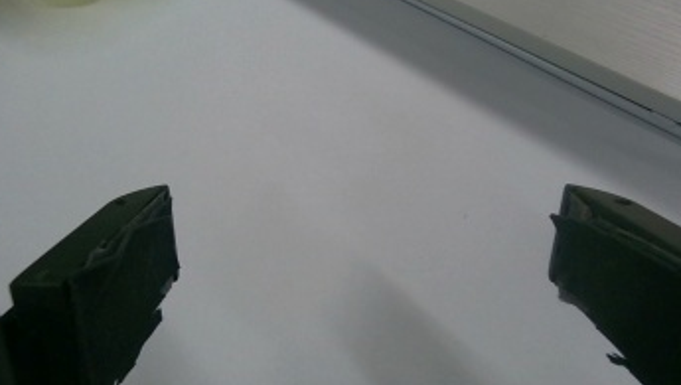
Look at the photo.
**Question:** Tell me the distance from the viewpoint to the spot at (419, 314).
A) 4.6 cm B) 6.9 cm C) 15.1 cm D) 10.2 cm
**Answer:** C)

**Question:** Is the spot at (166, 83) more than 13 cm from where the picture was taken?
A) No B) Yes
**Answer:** B)

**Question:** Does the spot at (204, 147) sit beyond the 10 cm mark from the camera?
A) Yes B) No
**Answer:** A)

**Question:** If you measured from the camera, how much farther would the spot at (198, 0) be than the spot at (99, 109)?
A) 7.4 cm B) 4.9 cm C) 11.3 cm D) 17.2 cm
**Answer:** B)

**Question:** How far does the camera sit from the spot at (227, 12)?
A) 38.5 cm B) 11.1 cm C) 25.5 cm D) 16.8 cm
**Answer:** C)

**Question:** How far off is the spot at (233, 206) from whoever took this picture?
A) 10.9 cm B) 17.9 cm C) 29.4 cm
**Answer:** B)

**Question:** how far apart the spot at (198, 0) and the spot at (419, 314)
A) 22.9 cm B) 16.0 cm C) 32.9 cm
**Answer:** A)

